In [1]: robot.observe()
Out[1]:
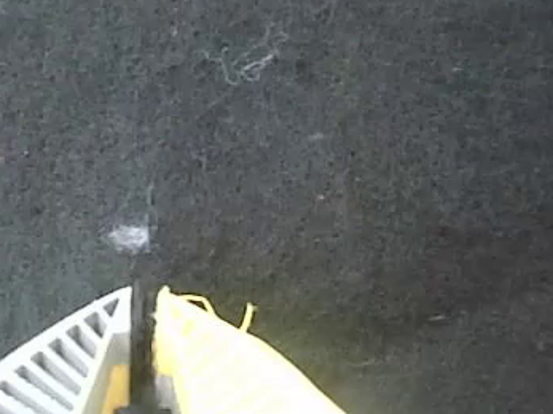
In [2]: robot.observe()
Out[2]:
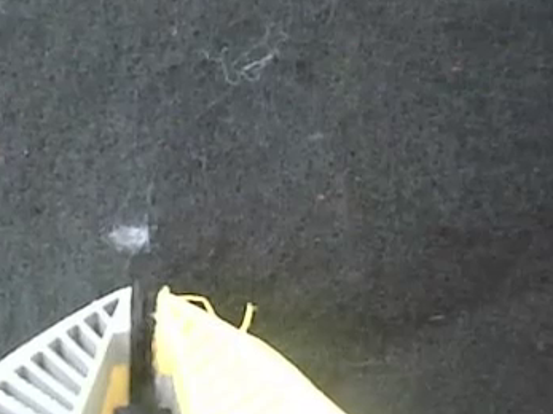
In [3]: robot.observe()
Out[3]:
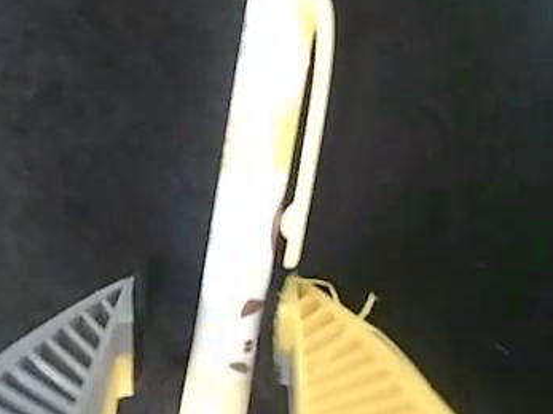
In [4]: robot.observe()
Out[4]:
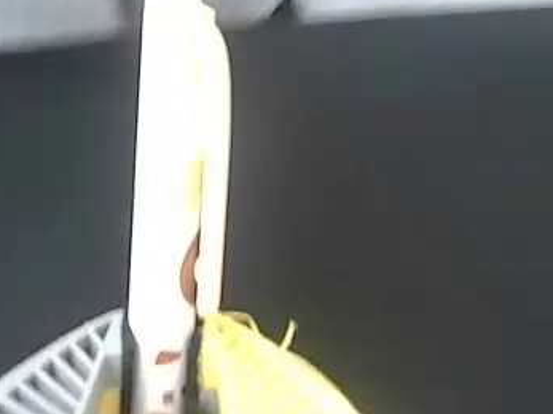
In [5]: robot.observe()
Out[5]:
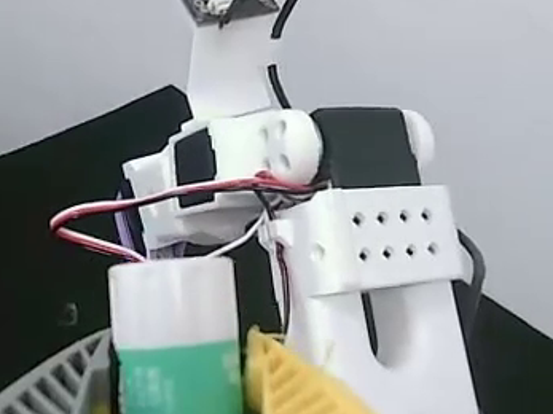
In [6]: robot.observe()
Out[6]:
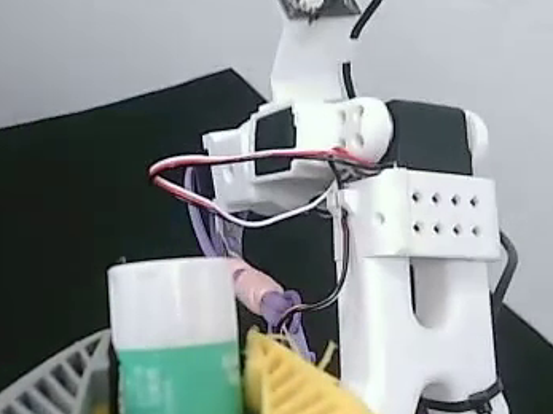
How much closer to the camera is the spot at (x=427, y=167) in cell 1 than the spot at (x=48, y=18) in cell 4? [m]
0.232 m
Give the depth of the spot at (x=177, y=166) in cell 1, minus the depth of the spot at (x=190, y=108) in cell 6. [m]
-0.547 m
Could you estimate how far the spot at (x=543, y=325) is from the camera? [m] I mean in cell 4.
0.365 m
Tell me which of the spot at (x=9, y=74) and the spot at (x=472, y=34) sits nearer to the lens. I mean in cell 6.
the spot at (x=472, y=34)
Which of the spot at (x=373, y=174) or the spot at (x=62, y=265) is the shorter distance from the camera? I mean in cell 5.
the spot at (x=373, y=174)
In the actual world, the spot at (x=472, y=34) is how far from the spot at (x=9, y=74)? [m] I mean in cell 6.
0.709 m
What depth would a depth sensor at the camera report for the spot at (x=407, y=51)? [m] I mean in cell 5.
0.579 m
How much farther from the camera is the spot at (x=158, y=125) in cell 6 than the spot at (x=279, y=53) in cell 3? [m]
0.541 m
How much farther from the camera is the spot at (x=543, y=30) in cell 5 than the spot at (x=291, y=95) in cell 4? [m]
0.140 m
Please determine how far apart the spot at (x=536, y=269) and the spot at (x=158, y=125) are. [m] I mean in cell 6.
0.345 m
